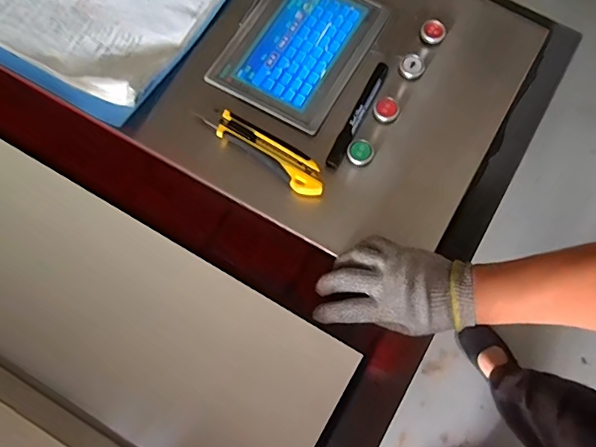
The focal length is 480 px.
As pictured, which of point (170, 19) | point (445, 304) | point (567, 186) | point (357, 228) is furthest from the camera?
point (567, 186)

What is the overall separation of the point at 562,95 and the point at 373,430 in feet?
4.13

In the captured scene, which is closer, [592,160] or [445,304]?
[445,304]

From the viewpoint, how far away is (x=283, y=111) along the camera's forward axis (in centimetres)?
53.4

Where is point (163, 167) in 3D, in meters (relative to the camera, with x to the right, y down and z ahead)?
(-0.145, -0.060, 0.521)

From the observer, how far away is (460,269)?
45.7cm

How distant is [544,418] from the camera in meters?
0.83

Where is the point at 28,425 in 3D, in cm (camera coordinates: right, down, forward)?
(-19.6, 14.7, 35.9)

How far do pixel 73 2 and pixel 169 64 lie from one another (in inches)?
5.95

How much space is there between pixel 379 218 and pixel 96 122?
33.1 cm

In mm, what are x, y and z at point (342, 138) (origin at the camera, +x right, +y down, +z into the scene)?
(49, -94, 523)

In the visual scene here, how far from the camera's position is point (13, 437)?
0.36 metres

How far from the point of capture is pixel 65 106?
54.6cm

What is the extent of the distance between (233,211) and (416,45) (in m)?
0.29

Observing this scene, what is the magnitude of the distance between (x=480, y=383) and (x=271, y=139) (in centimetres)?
89.5

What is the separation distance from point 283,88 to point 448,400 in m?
0.91

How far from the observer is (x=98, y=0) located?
0.58m

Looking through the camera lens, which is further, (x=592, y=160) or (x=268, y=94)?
(x=592, y=160)

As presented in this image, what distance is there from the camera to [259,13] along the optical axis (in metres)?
0.58

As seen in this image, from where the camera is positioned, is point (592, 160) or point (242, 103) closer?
point (242, 103)

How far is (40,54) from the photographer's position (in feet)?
1.84

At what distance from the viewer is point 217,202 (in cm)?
51.3

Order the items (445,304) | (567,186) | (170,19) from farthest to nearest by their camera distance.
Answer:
(567,186)
(170,19)
(445,304)
